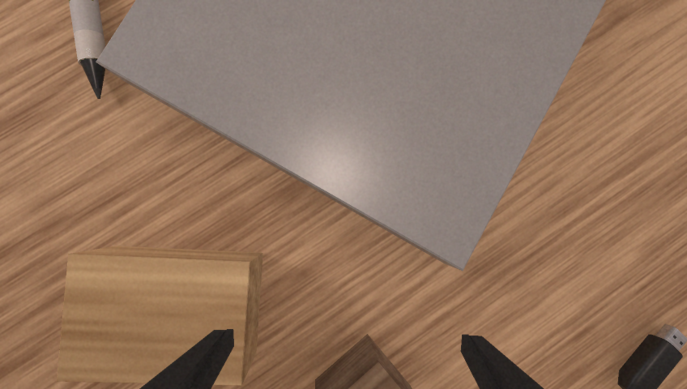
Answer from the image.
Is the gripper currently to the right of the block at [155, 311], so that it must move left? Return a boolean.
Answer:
True
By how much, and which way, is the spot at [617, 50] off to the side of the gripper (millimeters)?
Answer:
142 millimeters to the right.
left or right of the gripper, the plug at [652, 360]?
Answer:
Right.
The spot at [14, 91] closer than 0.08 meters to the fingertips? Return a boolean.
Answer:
False
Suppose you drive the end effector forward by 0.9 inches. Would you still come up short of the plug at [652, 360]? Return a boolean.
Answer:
True
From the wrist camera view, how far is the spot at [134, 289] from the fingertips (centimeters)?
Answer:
8.4 centimeters.
